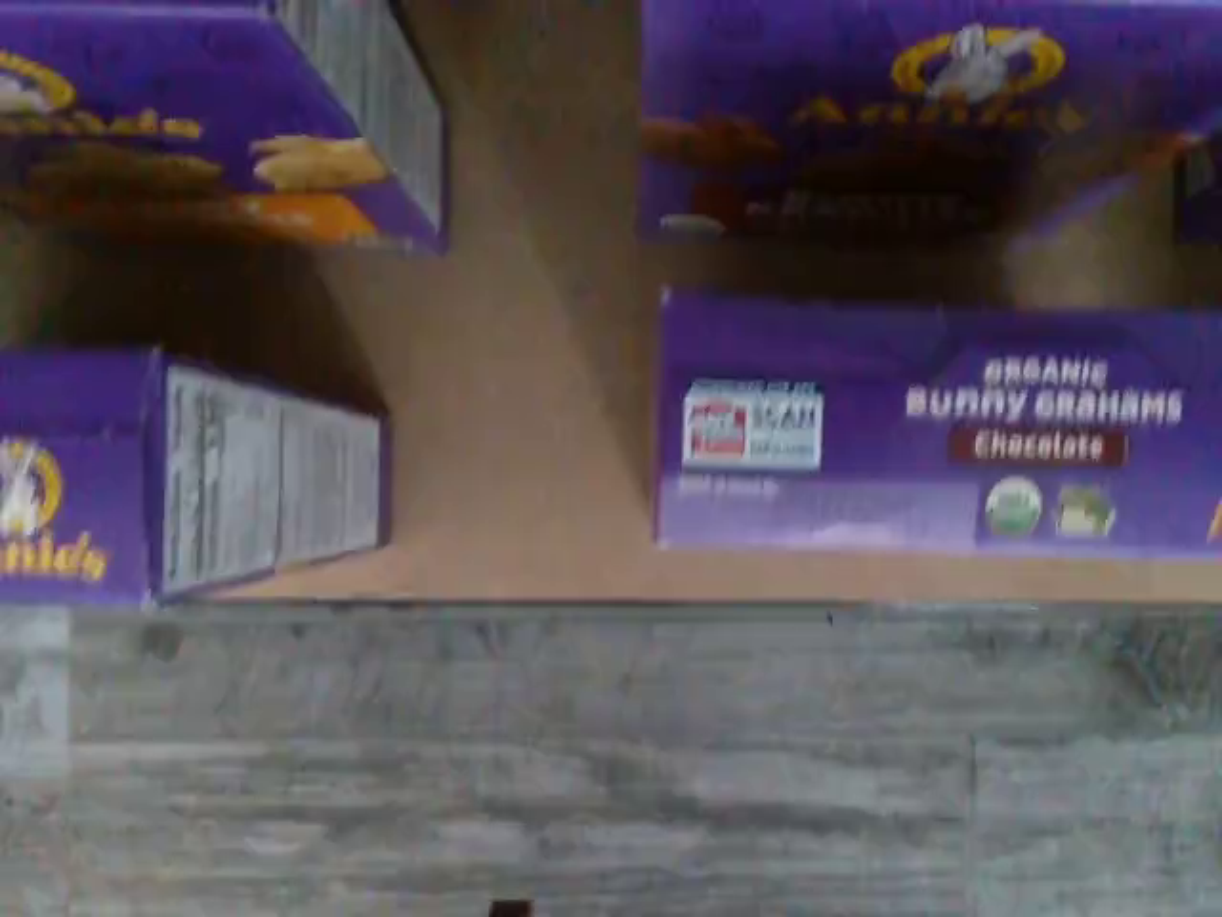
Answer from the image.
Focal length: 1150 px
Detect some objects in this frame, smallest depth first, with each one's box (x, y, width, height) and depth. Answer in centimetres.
purple snack box: [657, 292, 565, 266]; 20.5 cm
purple snack box: [0, 352, 390, 254]; 20.9 cm
purple snack box: [0, 0, 447, 252]; 26.7 cm
purple snack box: [638, 0, 584, 245]; 27.2 cm

